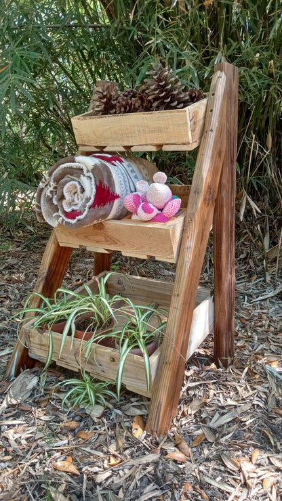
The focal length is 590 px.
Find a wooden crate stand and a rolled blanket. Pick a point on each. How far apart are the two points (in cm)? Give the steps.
Wooden crate stand: pixel (194, 231), depth ≈ 142.6 cm
Rolled blanket: pixel (88, 188), depth ≈ 137.4 cm
Difference across the image ≈ 26.9 cm
Depth difference = 142.6 − 137.4 = 5.2 cm
Straight-line distance = √(difference across the image² + depth difference²) = √(26.9² + 5.2²) = 27.4 cm
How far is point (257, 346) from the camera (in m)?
1.833
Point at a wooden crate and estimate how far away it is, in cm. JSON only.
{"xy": [111, 354], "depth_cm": 147.5}
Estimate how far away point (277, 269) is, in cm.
216.0
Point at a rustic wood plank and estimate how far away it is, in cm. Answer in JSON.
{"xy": [190, 261], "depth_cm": 142.2}
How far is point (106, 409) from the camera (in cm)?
152.9
